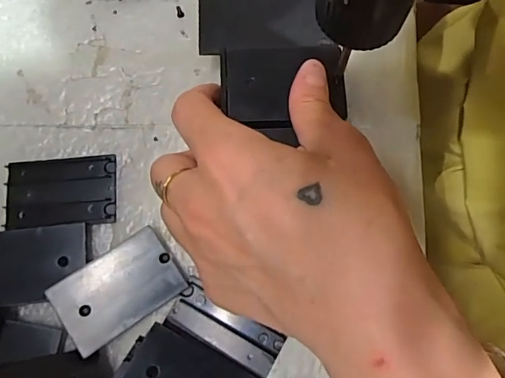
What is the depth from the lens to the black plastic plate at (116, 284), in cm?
21.0
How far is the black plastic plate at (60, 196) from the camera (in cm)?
22.8
